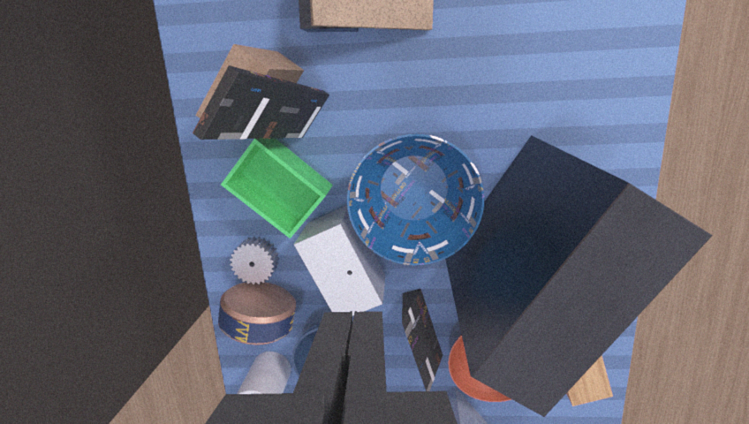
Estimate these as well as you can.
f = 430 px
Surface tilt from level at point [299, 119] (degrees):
77
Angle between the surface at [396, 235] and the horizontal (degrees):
59
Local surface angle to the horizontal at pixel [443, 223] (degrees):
57
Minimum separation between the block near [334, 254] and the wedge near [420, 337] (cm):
3
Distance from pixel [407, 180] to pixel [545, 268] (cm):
21
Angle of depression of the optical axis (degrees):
72
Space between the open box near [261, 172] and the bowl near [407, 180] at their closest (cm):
3
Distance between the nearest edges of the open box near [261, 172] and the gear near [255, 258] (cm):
4
